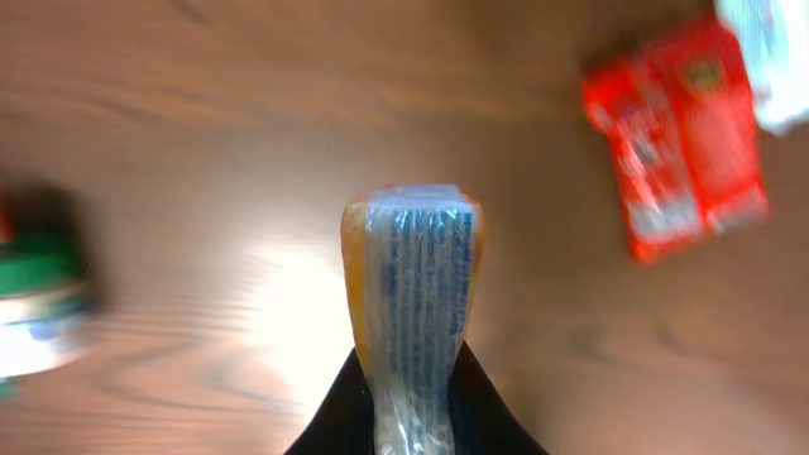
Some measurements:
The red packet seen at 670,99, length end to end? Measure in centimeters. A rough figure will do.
15 cm
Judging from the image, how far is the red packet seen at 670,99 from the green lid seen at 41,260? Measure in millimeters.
438 mm
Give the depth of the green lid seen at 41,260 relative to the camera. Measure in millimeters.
271 mm
